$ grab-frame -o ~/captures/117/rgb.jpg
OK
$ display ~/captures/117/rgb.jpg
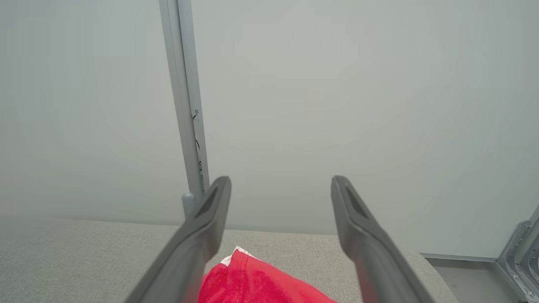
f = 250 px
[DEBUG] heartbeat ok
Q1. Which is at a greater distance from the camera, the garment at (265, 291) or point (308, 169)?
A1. point (308, 169)

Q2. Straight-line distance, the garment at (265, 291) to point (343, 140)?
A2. 19.0 inches

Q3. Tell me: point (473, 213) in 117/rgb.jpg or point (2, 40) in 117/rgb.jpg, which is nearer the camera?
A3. point (2, 40) in 117/rgb.jpg

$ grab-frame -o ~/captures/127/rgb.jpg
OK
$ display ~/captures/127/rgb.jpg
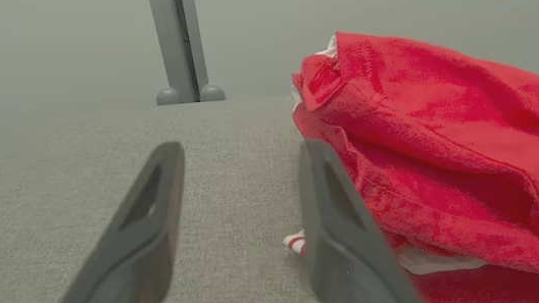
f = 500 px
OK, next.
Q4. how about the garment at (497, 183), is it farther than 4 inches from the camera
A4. yes

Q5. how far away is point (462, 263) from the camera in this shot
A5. 9.6 inches

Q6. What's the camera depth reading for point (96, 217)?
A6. 12.5 inches

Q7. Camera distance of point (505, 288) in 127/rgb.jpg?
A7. 9.4 inches

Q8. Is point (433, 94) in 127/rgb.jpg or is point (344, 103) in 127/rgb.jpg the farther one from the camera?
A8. point (433, 94) in 127/rgb.jpg

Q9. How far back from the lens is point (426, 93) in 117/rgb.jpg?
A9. 22.8 inches

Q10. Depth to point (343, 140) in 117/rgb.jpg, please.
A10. 25.6 inches

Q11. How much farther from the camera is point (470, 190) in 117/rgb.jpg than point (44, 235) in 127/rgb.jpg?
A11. 14.4 inches

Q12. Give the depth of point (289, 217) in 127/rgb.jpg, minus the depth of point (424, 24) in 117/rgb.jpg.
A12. -8.7 inches

